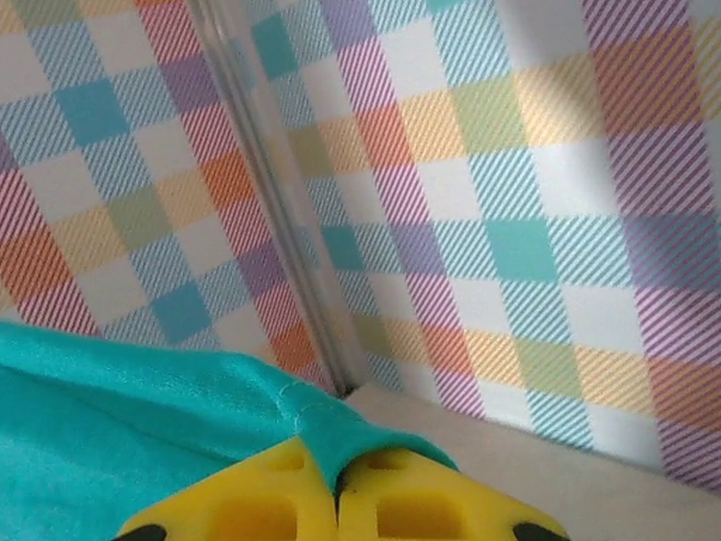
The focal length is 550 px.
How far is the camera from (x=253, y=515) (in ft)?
0.24

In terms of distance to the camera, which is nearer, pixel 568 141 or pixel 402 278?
pixel 568 141

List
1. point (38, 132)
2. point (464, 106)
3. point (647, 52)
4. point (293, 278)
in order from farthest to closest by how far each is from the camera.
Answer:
1. point (293, 278)
2. point (38, 132)
3. point (464, 106)
4. point (647, 52)

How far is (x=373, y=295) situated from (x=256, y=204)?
27.3 cm

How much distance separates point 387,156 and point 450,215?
0.415 feet

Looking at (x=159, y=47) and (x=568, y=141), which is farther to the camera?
(x=159, y=47)

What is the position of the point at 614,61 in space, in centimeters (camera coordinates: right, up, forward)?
(24.4, 20.1, 53.6)

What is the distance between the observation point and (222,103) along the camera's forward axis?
953 millimetres

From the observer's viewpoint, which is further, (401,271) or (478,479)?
(401,271)

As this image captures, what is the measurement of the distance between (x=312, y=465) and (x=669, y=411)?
0.71 m

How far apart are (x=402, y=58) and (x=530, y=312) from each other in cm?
37.2

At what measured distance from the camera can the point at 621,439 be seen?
2.410ft

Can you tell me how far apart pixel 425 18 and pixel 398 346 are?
0.55 meters

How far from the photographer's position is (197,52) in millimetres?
917

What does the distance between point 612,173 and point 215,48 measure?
67.2 cm

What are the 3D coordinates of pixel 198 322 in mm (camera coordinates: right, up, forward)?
(-279, -89, 938)

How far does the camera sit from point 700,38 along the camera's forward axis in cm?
48.3

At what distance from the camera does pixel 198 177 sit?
927 mm

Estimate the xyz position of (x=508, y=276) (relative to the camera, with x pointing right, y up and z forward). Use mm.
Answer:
(195, -7, 746)

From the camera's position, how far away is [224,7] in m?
0.90

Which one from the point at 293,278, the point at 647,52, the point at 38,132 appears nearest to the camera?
the point at 647,52

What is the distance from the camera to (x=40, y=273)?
76.3 centimetres

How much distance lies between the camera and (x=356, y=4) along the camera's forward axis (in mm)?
712
